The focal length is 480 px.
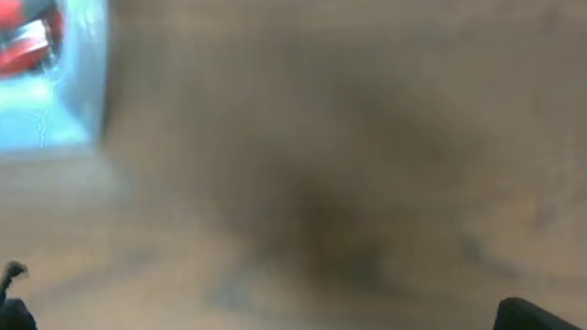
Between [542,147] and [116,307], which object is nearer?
[116,307]

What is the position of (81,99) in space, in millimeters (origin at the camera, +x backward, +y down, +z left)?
(-302, -43, 139)

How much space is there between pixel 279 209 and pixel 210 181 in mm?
54

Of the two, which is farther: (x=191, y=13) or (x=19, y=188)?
(x=191, y=13)

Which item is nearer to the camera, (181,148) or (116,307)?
(116,307)

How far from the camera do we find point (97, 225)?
12.70 inches

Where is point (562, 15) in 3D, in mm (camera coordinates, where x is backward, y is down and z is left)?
(-422, -128, -230)

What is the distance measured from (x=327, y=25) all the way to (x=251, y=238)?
0.19 metres

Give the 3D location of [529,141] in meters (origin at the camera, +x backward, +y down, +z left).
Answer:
(-0.370, -0.018, -0.177)

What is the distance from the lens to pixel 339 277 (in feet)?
1.05

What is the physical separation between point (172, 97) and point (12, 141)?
11.9 cm

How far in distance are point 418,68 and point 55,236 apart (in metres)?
0.30

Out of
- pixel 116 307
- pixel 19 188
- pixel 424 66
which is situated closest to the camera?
pixel 116 307

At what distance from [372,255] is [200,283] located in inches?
4.59

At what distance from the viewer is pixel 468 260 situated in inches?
12.98

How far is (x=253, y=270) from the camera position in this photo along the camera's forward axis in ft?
1.04

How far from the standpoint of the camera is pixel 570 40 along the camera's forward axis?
0.41 metres

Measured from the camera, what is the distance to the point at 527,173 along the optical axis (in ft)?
1.18

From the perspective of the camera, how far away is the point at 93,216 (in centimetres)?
32.5

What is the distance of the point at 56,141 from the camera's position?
33.3 centimetres

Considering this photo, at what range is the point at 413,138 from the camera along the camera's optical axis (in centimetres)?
36.5

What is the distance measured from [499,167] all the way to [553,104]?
76 millimetres

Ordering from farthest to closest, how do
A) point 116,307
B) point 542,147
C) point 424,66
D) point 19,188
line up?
point 424,66 > point 542,147 > point 19,188 > point 116,307
